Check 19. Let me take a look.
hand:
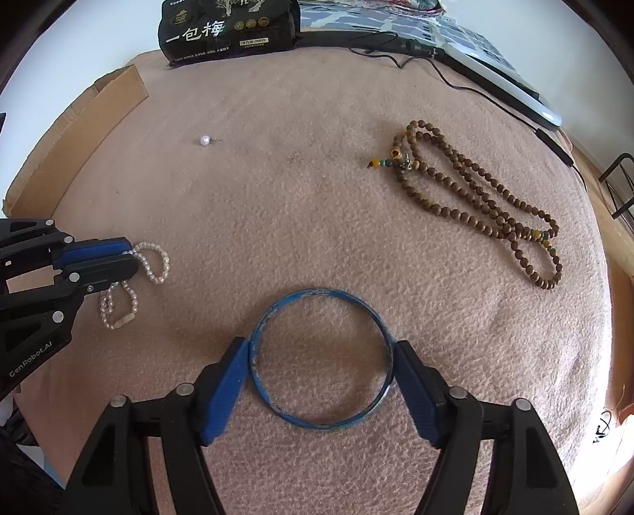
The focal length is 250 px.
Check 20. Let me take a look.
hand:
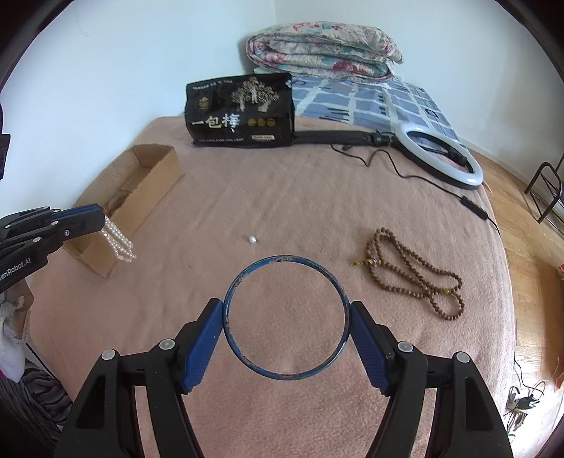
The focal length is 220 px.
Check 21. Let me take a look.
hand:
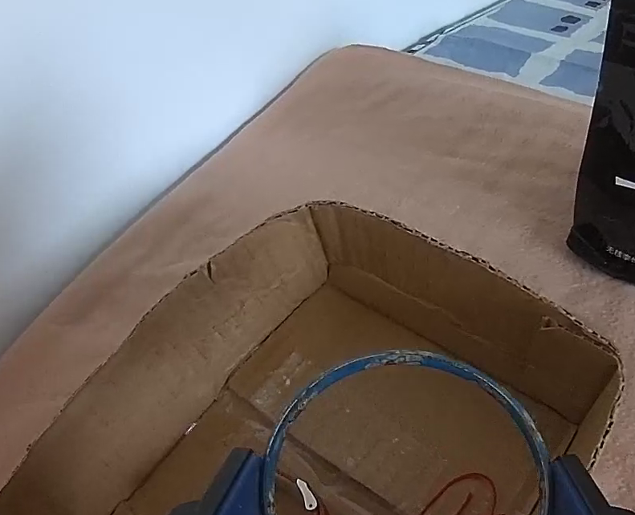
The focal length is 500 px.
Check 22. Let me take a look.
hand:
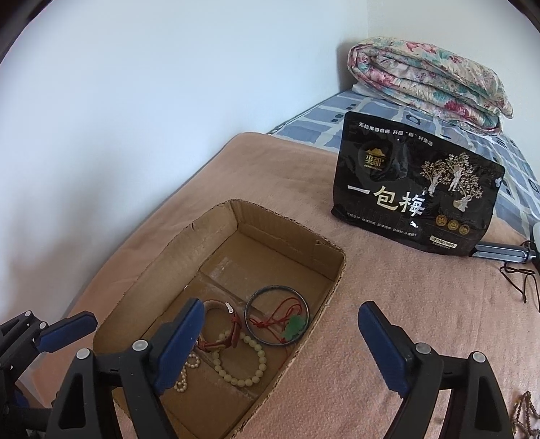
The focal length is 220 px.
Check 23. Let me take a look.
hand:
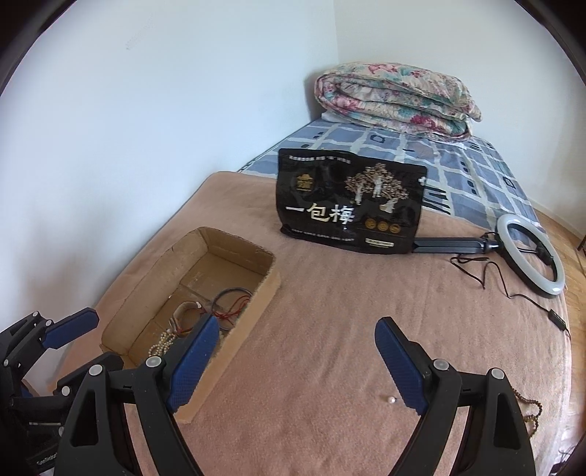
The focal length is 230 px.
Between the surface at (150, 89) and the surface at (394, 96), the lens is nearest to the surface at (150, 89).
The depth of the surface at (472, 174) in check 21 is 320 mm.
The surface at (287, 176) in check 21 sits 357 mm from the camera.
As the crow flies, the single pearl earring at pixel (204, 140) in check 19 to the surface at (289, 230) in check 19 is 115 mm.
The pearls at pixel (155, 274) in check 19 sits 126 mm from the camera.
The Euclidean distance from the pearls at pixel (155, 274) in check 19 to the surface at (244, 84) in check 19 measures 217 mm.
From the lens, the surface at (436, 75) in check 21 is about 411 mm away.
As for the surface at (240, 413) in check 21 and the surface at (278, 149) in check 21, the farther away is the surface at (278, 149) in check 21.
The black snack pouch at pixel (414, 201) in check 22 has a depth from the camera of 243 mm.
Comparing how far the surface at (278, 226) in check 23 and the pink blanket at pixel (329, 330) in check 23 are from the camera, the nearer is the pink blanket at pixel (329, 330) in check 23.
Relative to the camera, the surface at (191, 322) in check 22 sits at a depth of 92 mm.
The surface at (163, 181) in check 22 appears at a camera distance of 390 mm.
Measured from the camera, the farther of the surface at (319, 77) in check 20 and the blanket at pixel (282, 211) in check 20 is the surface at (319, 77) in check 20.
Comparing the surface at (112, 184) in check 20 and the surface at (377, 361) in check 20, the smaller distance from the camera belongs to the surface at (377, 361) in check 20.
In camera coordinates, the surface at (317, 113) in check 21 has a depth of 407 mm.
